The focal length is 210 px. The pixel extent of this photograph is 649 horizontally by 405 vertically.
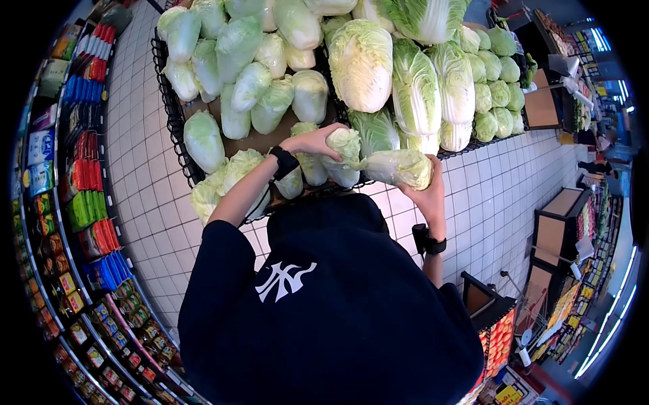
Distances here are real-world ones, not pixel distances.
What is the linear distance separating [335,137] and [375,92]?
14.8 centimetres

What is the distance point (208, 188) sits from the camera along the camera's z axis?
19.40 inches

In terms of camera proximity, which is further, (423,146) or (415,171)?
(423,146)

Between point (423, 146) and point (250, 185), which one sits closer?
point (250, 185)

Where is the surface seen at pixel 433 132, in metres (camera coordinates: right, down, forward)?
(0.284, -0.184, 0.498)

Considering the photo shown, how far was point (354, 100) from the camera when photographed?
1.553 ft

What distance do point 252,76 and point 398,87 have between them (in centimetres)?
35.4

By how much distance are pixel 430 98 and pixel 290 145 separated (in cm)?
35.9

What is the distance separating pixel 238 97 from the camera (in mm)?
420

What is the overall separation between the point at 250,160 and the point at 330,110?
30.0 centimetres

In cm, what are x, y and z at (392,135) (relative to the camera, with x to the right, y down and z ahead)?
(18.0, -18.2, 55.6)

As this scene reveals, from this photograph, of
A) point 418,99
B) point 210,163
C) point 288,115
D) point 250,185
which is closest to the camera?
point 250,185

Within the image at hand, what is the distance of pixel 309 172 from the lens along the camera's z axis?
0.630 metres

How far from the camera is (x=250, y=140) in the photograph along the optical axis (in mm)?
622

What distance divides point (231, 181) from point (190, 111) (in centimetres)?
32.0

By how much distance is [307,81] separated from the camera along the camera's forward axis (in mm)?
495

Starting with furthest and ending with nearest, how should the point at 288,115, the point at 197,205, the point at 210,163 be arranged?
the point at 288,115 > the point at 210,163 > the point at 197,205

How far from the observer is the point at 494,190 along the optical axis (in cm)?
168.6

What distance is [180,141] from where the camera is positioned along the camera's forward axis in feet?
1.699

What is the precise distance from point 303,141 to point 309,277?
306 mm

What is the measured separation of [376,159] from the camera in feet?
1.513

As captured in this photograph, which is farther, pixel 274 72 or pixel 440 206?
pixel 274 72

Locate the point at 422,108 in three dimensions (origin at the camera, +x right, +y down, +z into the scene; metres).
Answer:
(0.228, -0.223, 0.438)
